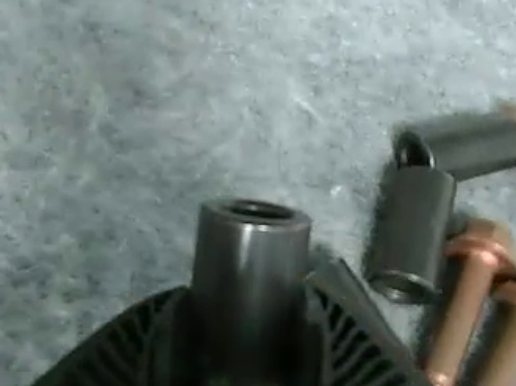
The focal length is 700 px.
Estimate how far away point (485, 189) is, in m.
0.214
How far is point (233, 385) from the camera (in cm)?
11.5
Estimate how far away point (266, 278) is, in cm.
11.4
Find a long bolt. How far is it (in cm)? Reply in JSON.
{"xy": [485, 246], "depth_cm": 19.1}
